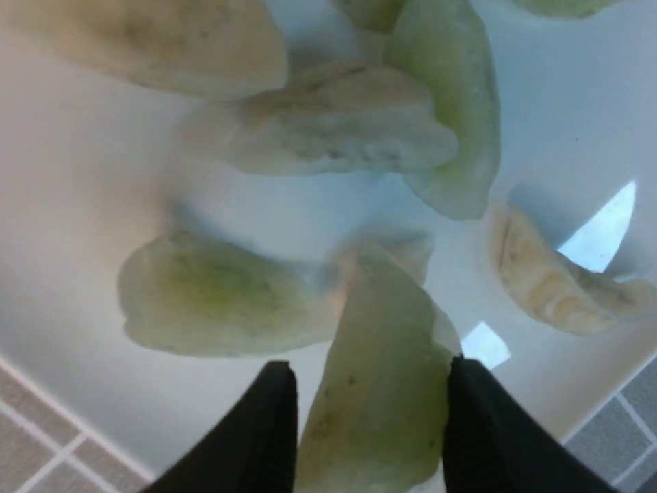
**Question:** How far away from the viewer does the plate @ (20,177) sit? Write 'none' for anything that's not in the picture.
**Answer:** Close to 15.8cm.

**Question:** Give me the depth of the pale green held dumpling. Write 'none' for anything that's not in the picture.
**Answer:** About 12.1cm.

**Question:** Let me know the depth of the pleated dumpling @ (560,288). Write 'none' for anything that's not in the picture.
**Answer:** The depth is 17.1cm.

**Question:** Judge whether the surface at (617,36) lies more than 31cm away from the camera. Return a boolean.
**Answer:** false

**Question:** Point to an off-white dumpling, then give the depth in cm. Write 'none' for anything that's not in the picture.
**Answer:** (328,131), 15.1cm

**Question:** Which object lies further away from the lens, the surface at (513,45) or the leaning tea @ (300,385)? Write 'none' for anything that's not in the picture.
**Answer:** none

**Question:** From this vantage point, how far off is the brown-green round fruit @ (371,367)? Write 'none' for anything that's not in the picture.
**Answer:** none

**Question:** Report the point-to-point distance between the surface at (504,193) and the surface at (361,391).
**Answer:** approx 9.1cm

